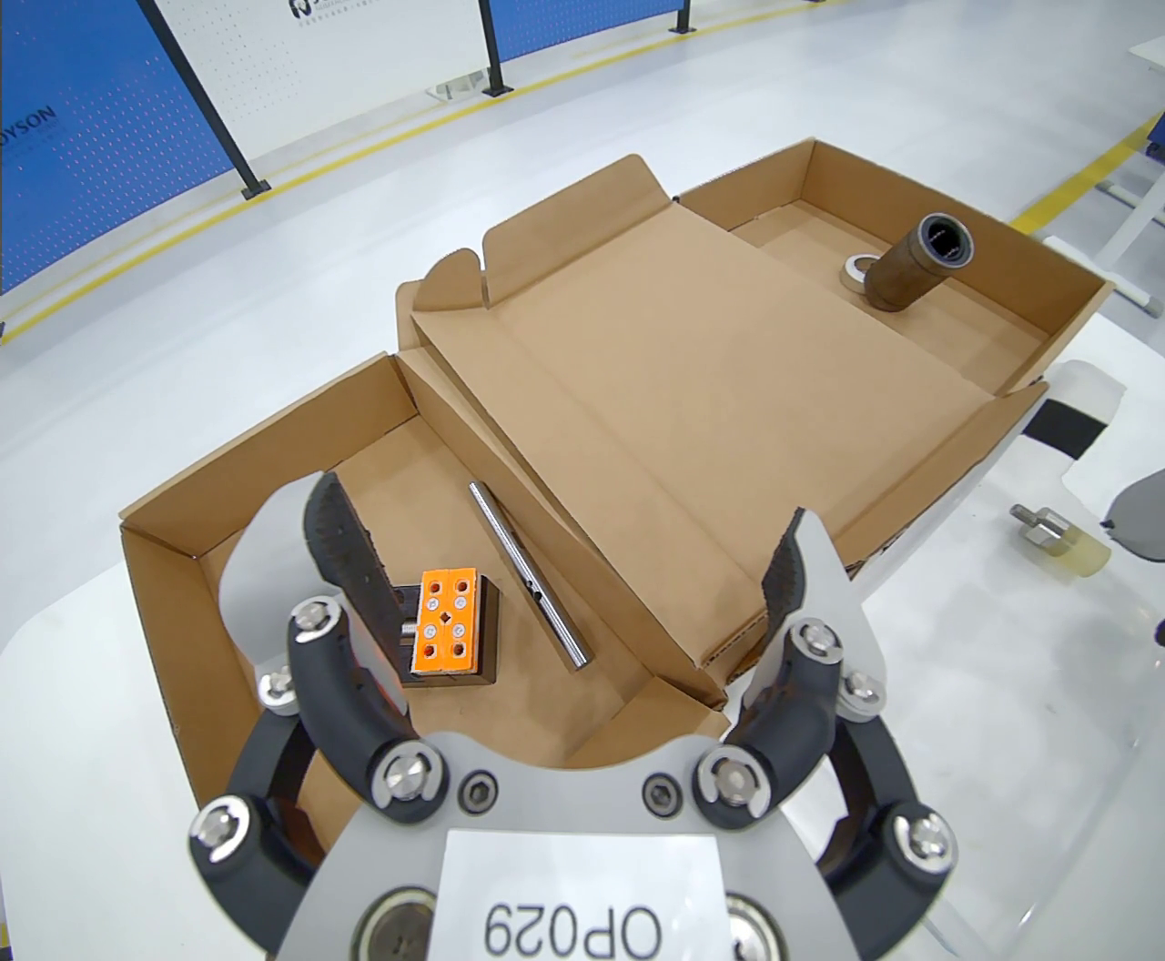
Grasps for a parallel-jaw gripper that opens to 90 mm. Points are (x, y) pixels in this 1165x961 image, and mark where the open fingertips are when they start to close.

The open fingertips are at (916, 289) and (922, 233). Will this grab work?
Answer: Yes

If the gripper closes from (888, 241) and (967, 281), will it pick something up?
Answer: Yes

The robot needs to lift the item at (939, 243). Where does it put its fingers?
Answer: [[876, 247], [979, 272]]

